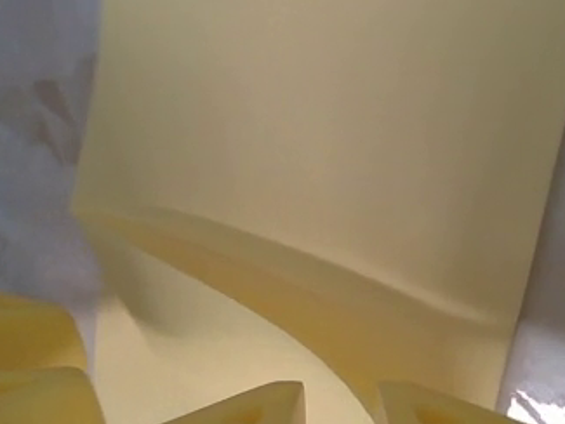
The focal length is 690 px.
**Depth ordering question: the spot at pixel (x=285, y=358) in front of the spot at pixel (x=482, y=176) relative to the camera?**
Nope

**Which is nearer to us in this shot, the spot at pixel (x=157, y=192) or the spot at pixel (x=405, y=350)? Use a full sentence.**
Measured from the camera, the closer of the spot at pixel (x=157, y=192) and the spot at pixel (x=405, y=350) is the spot at pixel (x=405, y=350).

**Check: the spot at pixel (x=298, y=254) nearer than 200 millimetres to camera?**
Yep

